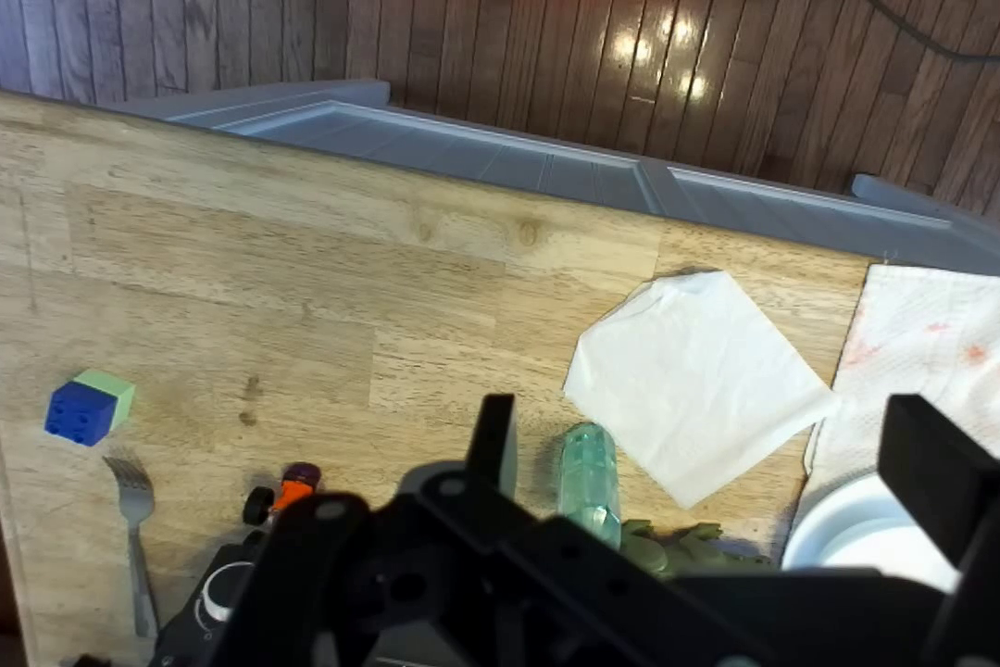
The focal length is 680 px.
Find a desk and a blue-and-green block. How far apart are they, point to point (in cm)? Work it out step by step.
Desk: pixel (254, 242), depth ≈ 44.5 cm
Blue-and-green block: pixel (91, 409), depth ≈ 45.3 cm
Difference in the image plane ≈ 15.7 cm
Depth difference = 45.3 − 44.5 = 0.8 cm
Distance = √(difference in the image plane² + depth difference²) = √(15.7² + 0.8²) = 15.7 cm
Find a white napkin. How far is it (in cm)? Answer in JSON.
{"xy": [690, 388], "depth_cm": 48.9}
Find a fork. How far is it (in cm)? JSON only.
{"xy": [135, 505], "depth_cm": 52.5}
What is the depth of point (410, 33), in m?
1.25
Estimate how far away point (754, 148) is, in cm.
133.8
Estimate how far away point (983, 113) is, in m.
1.31
